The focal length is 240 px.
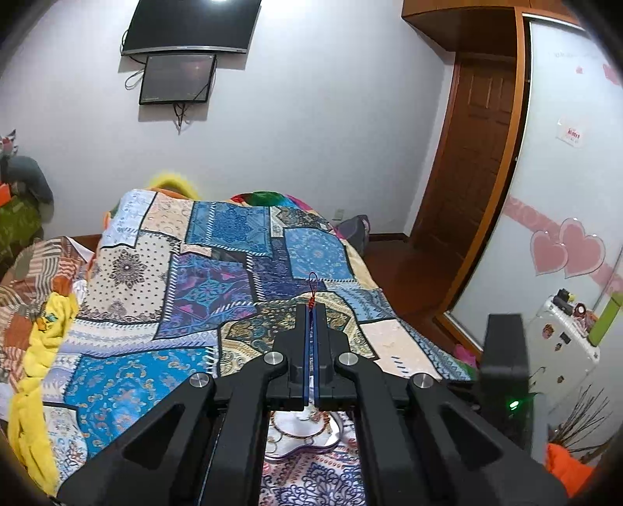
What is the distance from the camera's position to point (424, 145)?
1871mm

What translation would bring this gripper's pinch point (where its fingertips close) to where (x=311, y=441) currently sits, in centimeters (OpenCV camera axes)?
(-0.1, 16.8, 6.5)

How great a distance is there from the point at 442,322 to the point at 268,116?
1632 millimetres

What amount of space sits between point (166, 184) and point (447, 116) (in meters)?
2.28

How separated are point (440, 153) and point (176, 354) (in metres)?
2.27

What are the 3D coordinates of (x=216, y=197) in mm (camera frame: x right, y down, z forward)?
(-601, -335, 1401)

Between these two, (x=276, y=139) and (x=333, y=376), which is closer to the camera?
(x=333, y=376)

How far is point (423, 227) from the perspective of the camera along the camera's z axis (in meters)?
2.08

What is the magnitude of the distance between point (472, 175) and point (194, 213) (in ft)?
6.30

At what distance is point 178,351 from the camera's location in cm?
28.7

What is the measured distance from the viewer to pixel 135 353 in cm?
26.8

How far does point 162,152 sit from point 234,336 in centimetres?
127.5

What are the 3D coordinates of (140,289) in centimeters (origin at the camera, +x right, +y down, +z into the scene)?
(-38.4, 8.6, 43.2)

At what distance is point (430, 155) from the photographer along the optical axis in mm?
1923

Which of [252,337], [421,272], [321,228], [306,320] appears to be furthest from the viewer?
[421,272]

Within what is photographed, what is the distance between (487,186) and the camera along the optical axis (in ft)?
4.65

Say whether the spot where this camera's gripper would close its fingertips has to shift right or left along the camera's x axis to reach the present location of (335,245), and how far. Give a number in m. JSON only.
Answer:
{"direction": "right", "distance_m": 0.079}

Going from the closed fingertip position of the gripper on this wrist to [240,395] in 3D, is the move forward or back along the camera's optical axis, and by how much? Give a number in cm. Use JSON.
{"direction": "back", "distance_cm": 7.2}

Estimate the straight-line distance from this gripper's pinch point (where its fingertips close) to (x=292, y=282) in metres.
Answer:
0.49

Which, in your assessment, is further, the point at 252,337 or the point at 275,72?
the point at 275,72

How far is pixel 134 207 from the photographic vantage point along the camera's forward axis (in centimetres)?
54.5

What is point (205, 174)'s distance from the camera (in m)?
1.29

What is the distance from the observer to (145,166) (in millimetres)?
1084

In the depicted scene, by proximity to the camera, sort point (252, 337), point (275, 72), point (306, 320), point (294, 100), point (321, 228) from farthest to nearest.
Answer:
point (294, 100), point (275, 72), point (321, 228), point (252, 337), point (306, 320)

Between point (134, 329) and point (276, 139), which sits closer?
point (134, 329)

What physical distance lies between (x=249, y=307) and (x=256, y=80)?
1.32 metres

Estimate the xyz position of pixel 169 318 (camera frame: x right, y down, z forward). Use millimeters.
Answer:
(-277, 132, 394)
